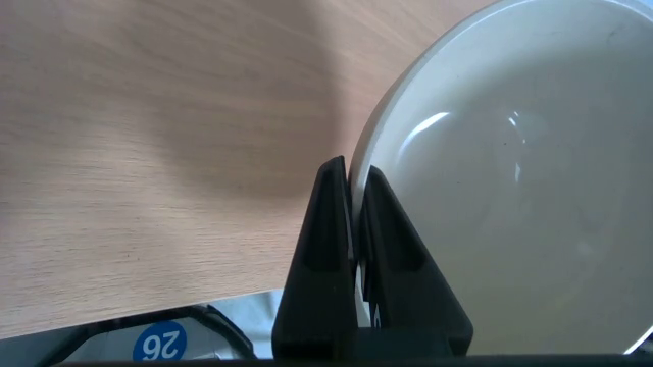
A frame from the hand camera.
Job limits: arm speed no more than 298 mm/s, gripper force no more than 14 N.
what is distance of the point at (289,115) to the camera 7.3 inches
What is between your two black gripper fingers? The rim of the pale, round dish is between my gripper fingers.
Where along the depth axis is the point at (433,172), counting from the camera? 6.2 inches
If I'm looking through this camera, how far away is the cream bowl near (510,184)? 6.4 inches
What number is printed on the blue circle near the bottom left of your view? The blue circle has the number 26 on it, which appears upside down.
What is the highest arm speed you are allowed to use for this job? The highest arm speed I am allowed to use is 298 mm/s.
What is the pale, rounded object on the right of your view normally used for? It is normally used for holding or serving food.
